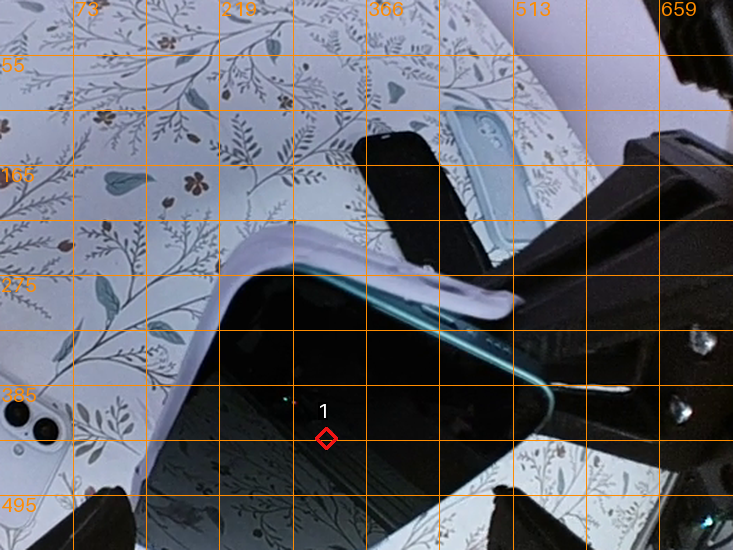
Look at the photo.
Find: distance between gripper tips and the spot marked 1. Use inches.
Around 0.7 in.

